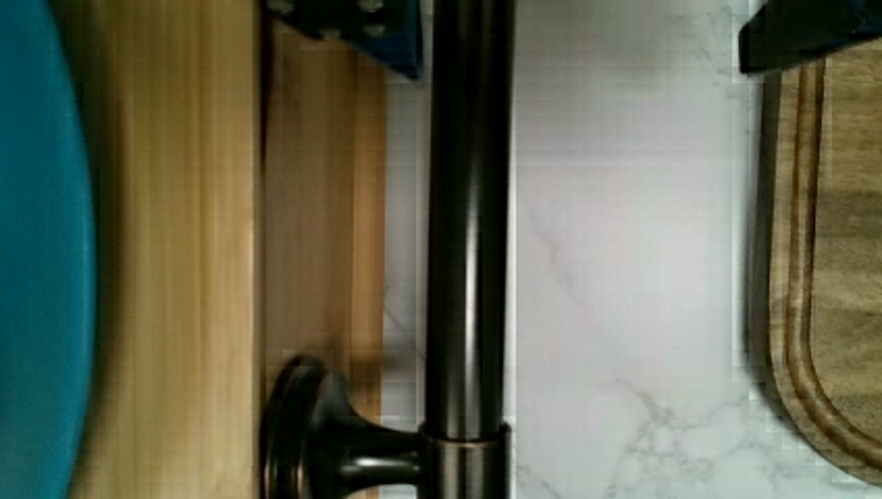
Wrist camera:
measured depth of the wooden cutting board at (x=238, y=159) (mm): 125
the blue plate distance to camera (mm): 111
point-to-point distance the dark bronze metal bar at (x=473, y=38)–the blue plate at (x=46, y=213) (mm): 100
